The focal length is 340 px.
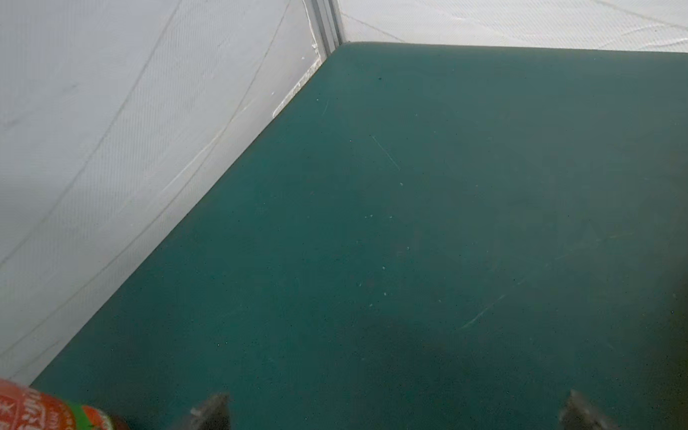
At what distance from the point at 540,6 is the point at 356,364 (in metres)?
0.378

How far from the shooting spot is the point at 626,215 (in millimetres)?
192

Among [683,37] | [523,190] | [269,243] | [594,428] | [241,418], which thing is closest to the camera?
[594,428]

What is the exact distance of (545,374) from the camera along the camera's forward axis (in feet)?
0.505

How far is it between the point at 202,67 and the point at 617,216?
365 mm

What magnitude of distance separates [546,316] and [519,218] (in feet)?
0.225

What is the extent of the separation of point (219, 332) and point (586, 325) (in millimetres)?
218

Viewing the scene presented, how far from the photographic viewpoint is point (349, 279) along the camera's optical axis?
0.225m

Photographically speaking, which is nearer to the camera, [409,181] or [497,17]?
[409,181]

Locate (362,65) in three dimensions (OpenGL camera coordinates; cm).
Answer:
(2.6, 16.7, -40.9)

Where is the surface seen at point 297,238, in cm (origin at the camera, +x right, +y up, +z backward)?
(-3.3, -1.7, -26.0)

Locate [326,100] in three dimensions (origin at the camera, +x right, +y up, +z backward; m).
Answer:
(-0.017, 0.116, -0.377)

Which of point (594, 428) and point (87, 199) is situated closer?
point (594, 428)

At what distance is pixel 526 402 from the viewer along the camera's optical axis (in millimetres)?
150

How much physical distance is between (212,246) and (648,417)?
0.286 metres

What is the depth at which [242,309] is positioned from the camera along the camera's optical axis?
234 millimetres

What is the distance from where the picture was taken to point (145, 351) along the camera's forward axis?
233 millimetres

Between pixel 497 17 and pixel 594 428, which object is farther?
pixel 497 17

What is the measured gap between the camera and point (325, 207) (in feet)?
0.898

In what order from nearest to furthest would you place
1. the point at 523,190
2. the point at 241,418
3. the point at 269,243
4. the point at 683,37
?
the point at 241,418 → the point at 523,190 → the point at 269,243 → the point at 683,37

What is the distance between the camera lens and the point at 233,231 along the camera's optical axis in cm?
28.4

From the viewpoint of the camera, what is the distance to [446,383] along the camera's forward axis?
0.167m

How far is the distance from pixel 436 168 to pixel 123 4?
0.863ft
